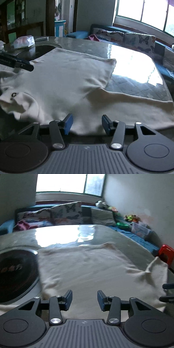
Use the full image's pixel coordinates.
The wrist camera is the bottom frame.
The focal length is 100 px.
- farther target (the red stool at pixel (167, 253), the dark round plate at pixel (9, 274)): The red stool.
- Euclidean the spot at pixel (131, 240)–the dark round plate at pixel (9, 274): 24.0 inches.
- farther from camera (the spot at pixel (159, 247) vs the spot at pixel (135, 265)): The spot at pixel (159, 247).
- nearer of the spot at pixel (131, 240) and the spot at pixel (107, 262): The spot at pixel (107, 262).
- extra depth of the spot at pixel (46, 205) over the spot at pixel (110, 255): 47.7 inches.
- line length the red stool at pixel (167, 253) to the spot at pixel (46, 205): 91.6 inches.
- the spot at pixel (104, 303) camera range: 4.0 inches.
